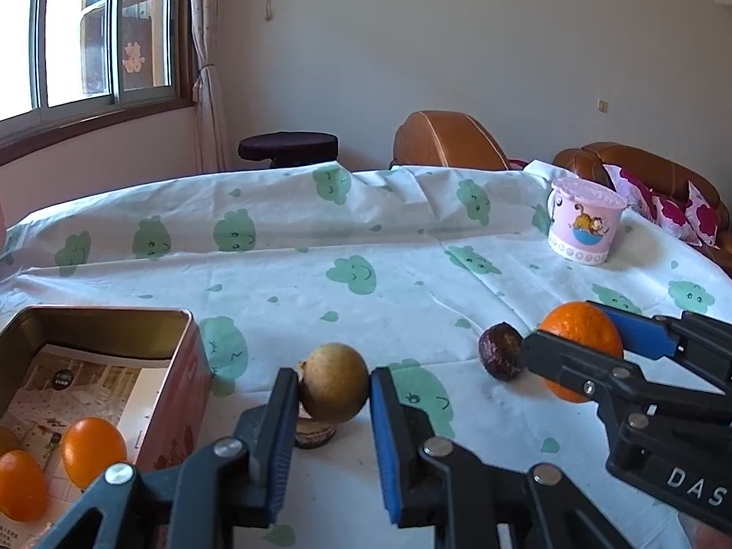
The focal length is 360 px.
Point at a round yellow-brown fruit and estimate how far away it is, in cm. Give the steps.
Position in the image: (335, 378)
Edges: (334, 343), (334, 423)
Apparent span = 423 - 343 = 80 px
True span ≈ 2.7 cm
Distance from the camera = focal length · true span / apparent span = 360 · 2.7 / 80 = 12.2 cm
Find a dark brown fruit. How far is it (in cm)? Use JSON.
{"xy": [499, 343], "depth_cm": 21.1}
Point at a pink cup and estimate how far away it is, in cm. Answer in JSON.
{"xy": [585, 212], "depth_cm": 33.4}
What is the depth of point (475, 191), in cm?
42.3
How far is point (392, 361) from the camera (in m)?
0.230
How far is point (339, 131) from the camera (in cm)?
233.6
